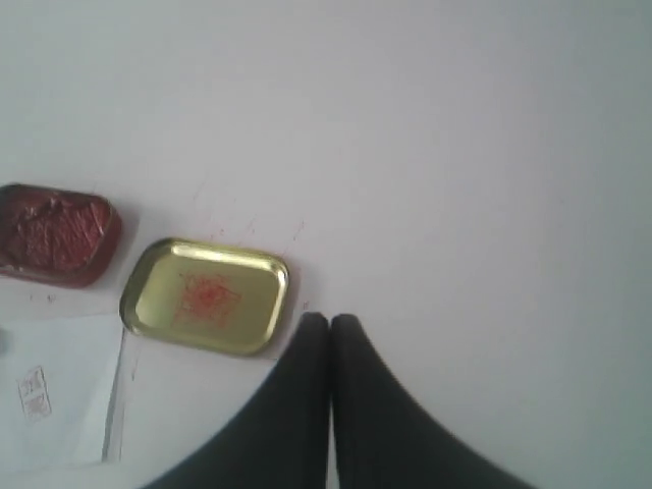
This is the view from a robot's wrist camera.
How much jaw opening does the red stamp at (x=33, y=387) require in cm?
roughly 2.0 cm
